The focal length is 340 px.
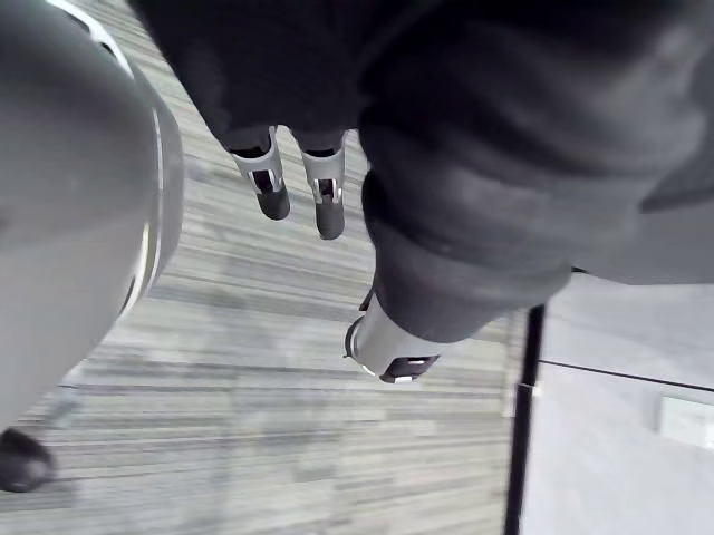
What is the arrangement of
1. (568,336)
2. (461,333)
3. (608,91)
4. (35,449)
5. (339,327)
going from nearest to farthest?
(608,91) → (461,333) → (35,449) → (339,327) → (568,336)

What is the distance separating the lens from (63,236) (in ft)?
0.30

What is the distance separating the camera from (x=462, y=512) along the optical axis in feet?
2.60

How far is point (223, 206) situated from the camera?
1.779ft

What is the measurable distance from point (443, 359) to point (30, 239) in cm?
76.3

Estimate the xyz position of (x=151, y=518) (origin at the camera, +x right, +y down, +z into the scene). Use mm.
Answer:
(-304, 342, 476)

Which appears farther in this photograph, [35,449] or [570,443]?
[570,443]

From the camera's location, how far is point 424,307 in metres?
0.07

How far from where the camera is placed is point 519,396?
900 mm

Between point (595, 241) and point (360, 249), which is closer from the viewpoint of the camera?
point (595, 241)

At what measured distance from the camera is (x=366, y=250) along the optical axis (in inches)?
26.57

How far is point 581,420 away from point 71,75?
968 millimetres

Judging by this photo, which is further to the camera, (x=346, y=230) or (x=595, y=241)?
(x=346, y=230)

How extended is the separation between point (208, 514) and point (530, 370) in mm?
790

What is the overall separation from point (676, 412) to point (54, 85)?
0.93 m

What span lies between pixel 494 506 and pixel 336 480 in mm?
493

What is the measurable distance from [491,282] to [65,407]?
0.58m

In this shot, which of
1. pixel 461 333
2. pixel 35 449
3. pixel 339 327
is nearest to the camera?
pixel 461 333

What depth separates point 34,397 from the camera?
0.11m

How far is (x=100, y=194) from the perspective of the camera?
98mm

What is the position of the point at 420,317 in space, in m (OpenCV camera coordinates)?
(0.012, 0.008, 0.074)

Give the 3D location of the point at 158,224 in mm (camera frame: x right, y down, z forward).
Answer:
(-81, -22, 132)

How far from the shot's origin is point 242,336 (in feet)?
1.80
